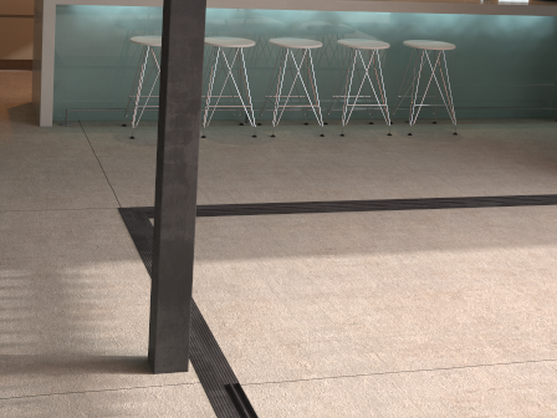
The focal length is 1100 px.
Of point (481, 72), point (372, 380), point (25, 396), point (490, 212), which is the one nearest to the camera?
point (25, 396)

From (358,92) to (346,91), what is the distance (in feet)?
0.32

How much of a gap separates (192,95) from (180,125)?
0.11 metres

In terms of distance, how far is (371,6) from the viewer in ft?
25.3

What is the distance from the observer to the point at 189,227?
12.5ft

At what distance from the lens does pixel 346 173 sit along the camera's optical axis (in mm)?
6625

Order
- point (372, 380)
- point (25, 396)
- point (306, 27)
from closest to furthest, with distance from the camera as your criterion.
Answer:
1. point (25, 396)
2. point (372, 380)
3. point (306, 27)

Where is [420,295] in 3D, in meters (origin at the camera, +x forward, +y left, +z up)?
(4.85, -0.61, -0.37)

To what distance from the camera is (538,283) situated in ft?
16.7

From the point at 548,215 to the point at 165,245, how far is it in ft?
9.72

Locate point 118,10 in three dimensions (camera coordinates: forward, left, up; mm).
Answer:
(7394, 1091, 1344)

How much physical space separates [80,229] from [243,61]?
2.74m

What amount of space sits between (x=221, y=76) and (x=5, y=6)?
236cm

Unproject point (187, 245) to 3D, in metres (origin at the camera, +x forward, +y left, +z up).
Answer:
(3.83, 0.31, -0.12)

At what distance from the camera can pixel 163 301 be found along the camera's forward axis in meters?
3.86

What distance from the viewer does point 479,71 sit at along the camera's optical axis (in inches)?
327

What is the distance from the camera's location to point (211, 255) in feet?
17.0

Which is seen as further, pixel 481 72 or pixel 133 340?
pixel 481 72

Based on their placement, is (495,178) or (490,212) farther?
(495,178)

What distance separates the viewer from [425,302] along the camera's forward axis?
4.77m

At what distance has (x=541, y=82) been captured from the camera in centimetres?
848

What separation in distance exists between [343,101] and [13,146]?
2494 mm

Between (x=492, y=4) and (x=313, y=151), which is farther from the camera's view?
(x=492, y=4)
